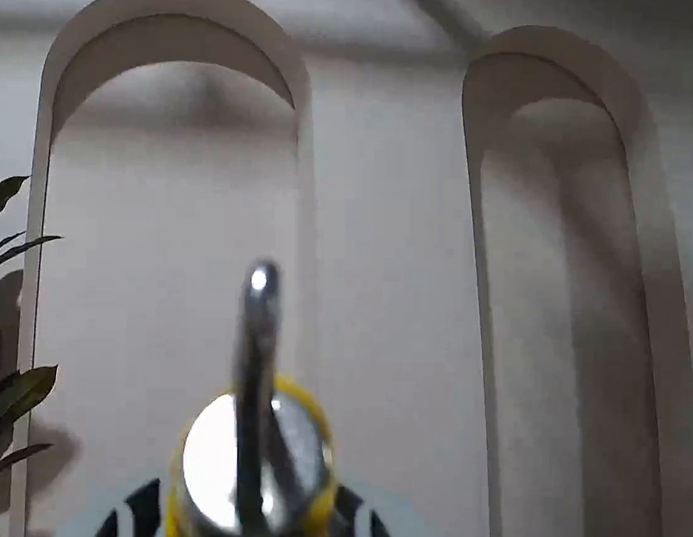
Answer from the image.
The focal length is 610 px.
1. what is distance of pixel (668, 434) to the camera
209.5 cm from the camera.
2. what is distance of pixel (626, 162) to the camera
238.1 cm from the camera.
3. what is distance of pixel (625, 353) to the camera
219.8 cm from the camera.
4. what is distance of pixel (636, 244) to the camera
231.6 cm from the camera.
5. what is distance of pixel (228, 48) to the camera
199.4 cm from the camera.
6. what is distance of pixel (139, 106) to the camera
185.7 cm from the camera.
